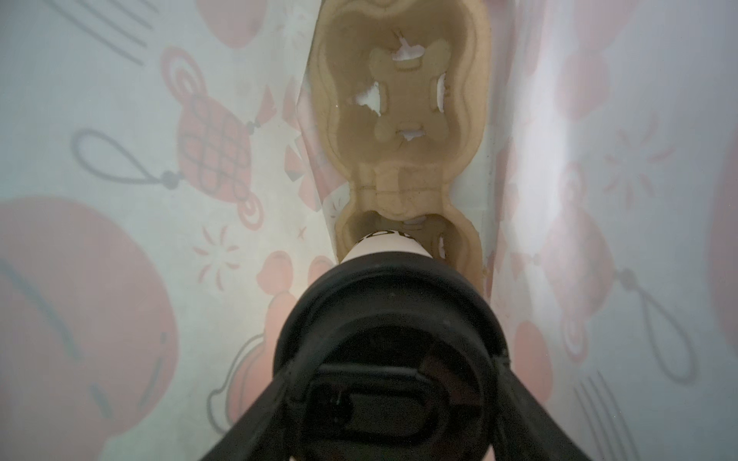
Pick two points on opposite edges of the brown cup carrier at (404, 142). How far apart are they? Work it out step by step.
Physical size ≈ 10.1 cm
Edges: (320, 139), (478, 145)
Size in pixels = √((478 − 320)² + (145 − 139)²) = 158 px
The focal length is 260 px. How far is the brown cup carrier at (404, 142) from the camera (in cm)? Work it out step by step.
Distance = focal length × physical size / size in pixels = 260 × 10.1 / 158 = 16.6 cm
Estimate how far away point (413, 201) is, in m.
0.174
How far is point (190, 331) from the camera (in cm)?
8.4
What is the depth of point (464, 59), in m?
0.157
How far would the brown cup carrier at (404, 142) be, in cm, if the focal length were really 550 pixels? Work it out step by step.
Distance = focal length × physical size / size in pixels = 550 × 10.1 / 158 = 35.2 cm
